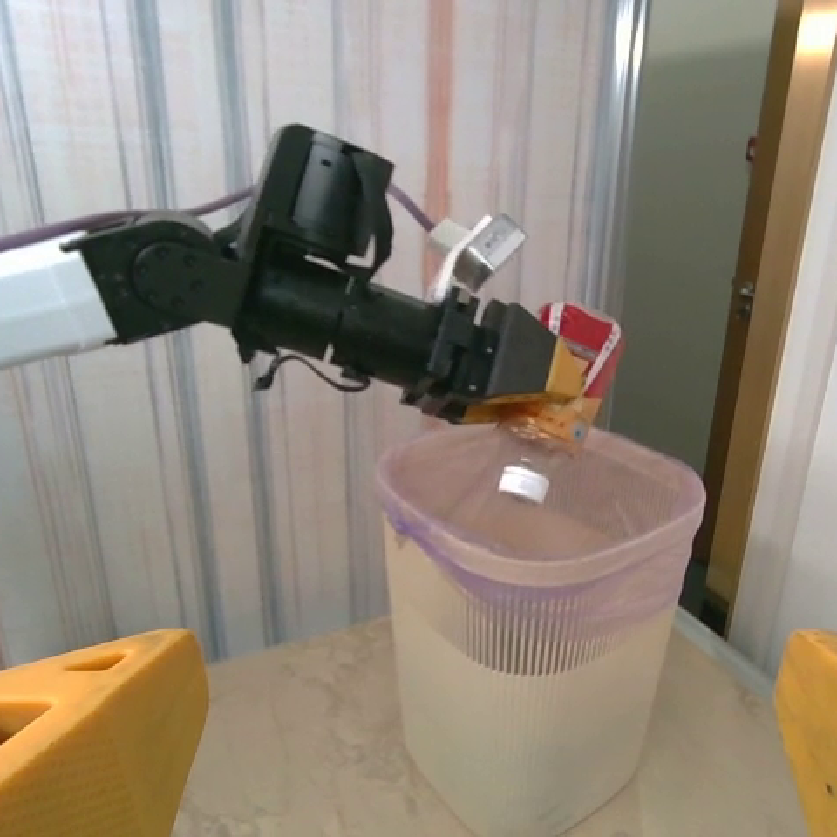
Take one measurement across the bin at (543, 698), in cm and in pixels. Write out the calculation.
Actual span ≈ 24.1 cm
Edge pixels: (393, 629), (670, 629)
Apparent span = 670 - 393 = 277 px
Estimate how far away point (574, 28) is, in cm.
83.1
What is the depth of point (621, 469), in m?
0.68
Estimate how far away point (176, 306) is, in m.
0.36
